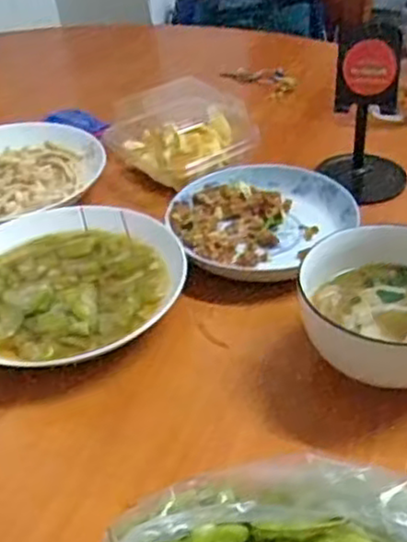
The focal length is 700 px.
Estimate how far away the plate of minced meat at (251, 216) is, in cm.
67.0
